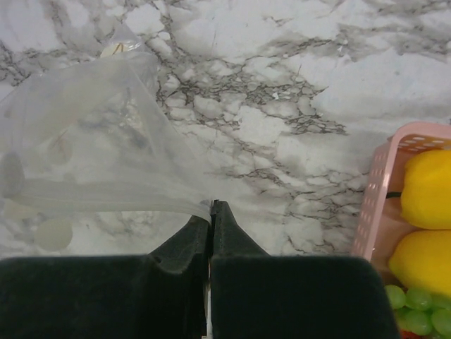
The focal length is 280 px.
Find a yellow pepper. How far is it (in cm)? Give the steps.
Pixel: (426, 192)
Edges: (425, 152), (425, 228)
Span in the image = 228 - 152 = 76 px
True span ≈ 6.8 cm
Distance = focal length * true span / span in the image = 280 * 6.8 / 76 = 25.1 cm
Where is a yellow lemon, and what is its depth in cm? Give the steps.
Pixel: (420, 260)
Edges: (419, 231), (419, 287)
Span in the image = 287 - 231 = 56 px
True span ≈ 5.1 cm
Distance = focal length * true span / span in the image = 280 * 5.1 / 56 = 25.5 cm
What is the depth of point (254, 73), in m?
0.33
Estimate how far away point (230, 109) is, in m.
0.34
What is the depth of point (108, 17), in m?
0.37
